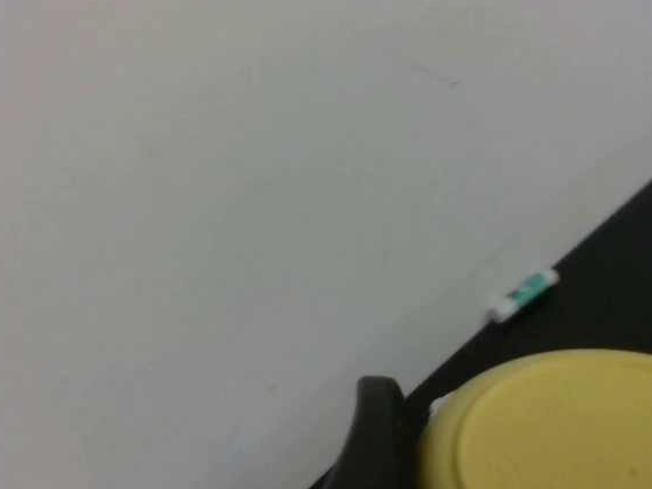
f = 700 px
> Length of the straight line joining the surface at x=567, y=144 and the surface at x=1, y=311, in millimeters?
That's roughly 562 millimeters.
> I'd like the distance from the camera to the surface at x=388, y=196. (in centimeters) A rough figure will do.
Looks like 61 centimeters.
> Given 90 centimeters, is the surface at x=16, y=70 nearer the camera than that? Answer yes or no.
yes
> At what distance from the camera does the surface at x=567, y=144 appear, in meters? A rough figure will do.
About 0.74 meters from the camera.
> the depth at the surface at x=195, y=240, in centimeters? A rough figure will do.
Estimated at 50 centimeters.
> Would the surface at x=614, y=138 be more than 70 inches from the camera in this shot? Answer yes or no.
no
